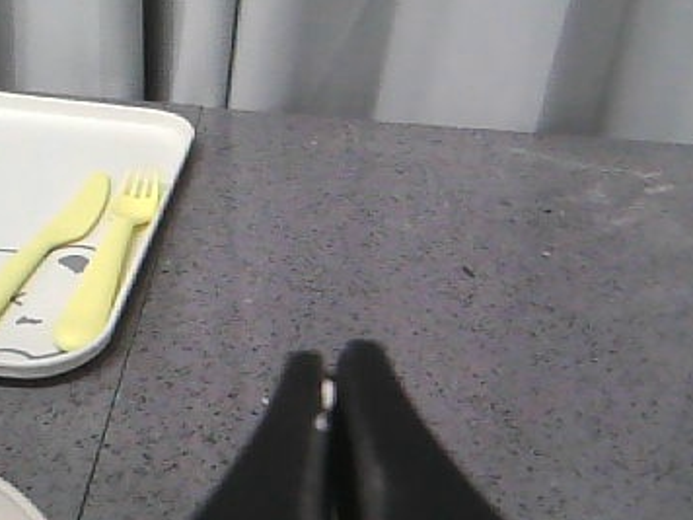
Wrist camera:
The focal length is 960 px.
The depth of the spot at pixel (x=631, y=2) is 69.1 cm.
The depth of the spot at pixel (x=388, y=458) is 8.8 cm.
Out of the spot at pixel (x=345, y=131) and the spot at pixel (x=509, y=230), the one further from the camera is the spot at pixel (x=345, y=131).
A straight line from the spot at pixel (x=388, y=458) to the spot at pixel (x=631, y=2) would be 66.9 cm long.
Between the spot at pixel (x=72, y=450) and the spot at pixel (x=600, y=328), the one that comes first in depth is the spot at pixel (x=72, y=450).
